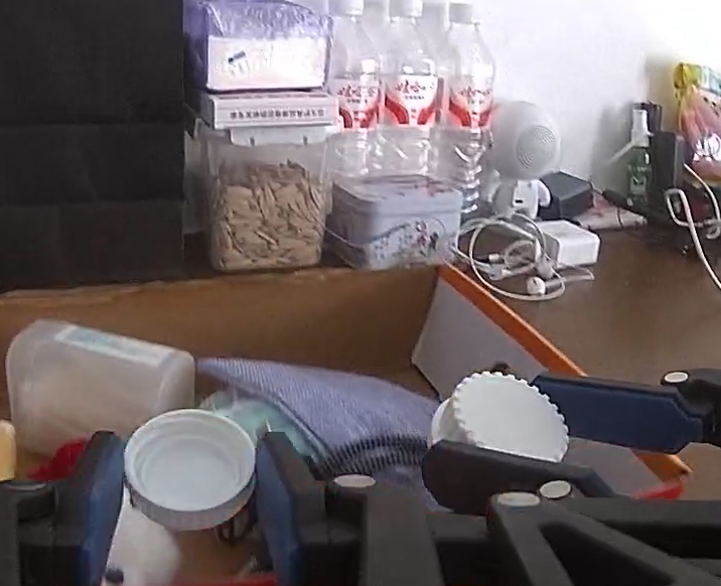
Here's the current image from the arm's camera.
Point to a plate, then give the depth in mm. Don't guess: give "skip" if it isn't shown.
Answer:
skip
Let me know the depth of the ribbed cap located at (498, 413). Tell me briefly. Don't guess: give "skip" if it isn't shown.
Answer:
Estimated at 205 mm.
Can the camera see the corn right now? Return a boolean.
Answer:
False
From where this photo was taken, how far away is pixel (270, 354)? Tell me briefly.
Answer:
Estimated at 435 mm.
